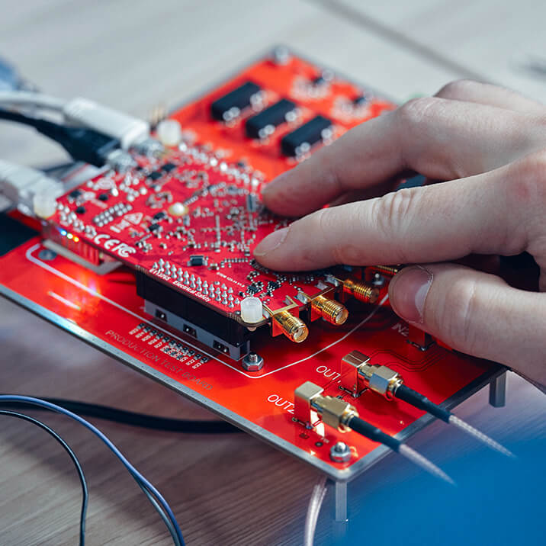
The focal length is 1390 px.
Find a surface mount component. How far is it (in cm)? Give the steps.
Location: (234, 102)
Endpoints: (213, 117), (257, 85)
Apparent span = √((257 − 213)² + (117 − 85)²) = 54 px
Real span ≈ 2.1 cm
Distance = focal length × real span / apparent span = 1390 × 2.1 / 54 = 54.1 cm
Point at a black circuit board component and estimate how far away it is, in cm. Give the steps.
Location: (268, 119)
Endpoints: (246, 135), (293, 102)
Apparent span = √((293 − 246)² + (135 − 102)²) = 57 px
Real span ≈ 2.2 cm
Distance = focal length × real span / apparent span = 1390 × 2.2 / 57 = 53.6 cm
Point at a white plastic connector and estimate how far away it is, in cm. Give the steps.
Location: (107, 121)
Endpoints: (64, 105), (147, 136)
Apparent span = √((147 − 64)² + (136 − 105)²) = 89 px
Real span ≈ 3.3 cm
Distance = focal length × real span / apparent span = 1390 × 3.3 / 89 = 51.5 cm
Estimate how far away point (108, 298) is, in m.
0.461
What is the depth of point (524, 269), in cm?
44.4
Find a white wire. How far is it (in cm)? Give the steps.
Location: (480, 435)
Endpoints: (449, 416), (514, 457)
Apparent span = √((514 − 449)² + (457 − 416)²) = 77 px
Real span ≈ 2.2 cm
Distance = focal length × real span / apparent span = 1390 × 2.2 / 77 = 39.7 cm
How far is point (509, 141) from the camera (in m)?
0.437
